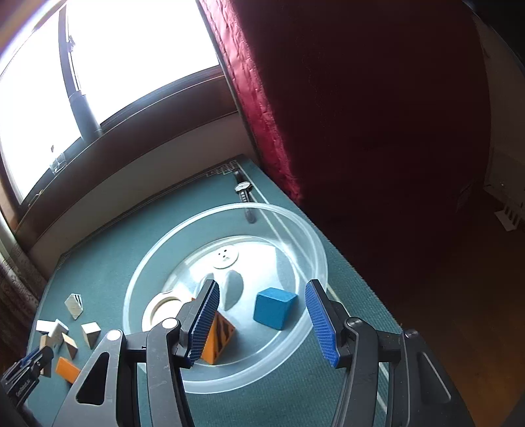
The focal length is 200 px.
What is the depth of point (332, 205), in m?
0.350
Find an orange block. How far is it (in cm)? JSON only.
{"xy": [218, 342], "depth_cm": 14.9}
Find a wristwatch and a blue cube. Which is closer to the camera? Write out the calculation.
Wristwatch: at (243, 189), depth ≈ 35.3 cm
Blue cube: at (274, 307), depth ≈ 16.6 cm
Depths: 16.6 < 35.3
Closer to the camera: blue cube
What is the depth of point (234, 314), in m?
0.185
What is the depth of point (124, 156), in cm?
41.9
